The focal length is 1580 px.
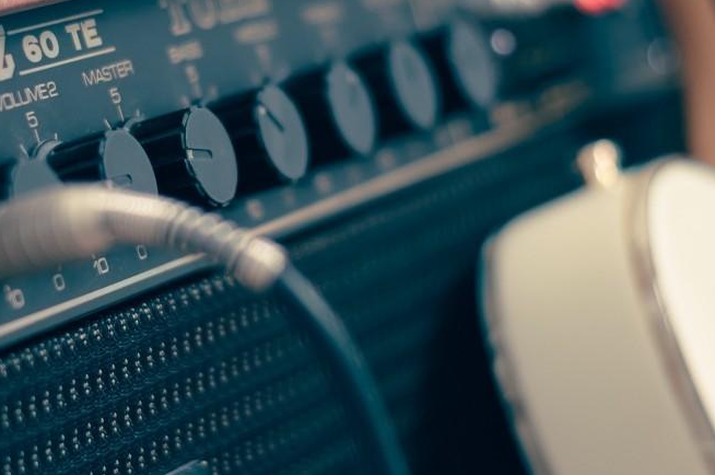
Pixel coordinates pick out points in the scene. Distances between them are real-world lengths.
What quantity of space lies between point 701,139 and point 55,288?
50 centimetres

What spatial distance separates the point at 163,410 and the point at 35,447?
0.20 ft

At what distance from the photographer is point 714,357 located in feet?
2.16

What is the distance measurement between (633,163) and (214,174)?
0.38m

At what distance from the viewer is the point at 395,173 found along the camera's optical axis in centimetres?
62

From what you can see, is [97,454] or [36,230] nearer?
[36,230]

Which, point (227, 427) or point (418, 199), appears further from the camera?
point (418, 199)

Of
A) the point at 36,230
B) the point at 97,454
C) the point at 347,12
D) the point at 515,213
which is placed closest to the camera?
the point at 36,230

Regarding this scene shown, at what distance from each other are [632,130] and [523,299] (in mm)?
203

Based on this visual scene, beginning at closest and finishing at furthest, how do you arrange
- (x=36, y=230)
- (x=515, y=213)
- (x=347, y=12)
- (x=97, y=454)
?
(x=36, y=230) → (x=97, y=454) → (x=347, y=12) → (x=515, y=213)

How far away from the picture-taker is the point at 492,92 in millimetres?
679

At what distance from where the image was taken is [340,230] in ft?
1.94

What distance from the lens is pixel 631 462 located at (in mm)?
646

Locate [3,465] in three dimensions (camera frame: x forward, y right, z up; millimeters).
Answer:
(441, -100, -65)

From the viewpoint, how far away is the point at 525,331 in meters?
0.66

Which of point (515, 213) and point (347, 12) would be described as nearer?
point (347, 12)

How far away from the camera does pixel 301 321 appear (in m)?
0.42

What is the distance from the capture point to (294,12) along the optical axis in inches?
23.1

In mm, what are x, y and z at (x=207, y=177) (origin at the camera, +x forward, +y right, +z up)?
(497, -48, 19)

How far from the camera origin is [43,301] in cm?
45

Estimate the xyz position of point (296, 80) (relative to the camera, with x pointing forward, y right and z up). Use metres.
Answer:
(0.57, -0.02, 0.06)

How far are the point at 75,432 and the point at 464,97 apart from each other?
0.86ft

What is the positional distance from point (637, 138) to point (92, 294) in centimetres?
44
